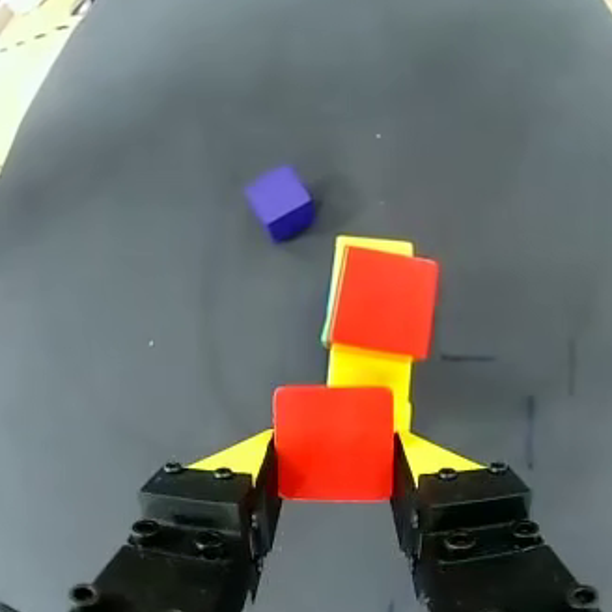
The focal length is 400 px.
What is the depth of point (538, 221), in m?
0.25
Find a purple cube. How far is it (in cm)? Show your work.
Position in the image: (282, 202)
Edges: (260, 218), (305, 187)
Apparent size = sqrt((305 - 260)^2 + (218 - 187)^2) = 55 px
Actual size ≈ 3.1 cm
Distance from the camera = focal length * actual size / apparent size = 400 * 3.1 / 55 = 22.5 cm
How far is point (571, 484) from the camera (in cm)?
21.0
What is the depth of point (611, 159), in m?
0.27
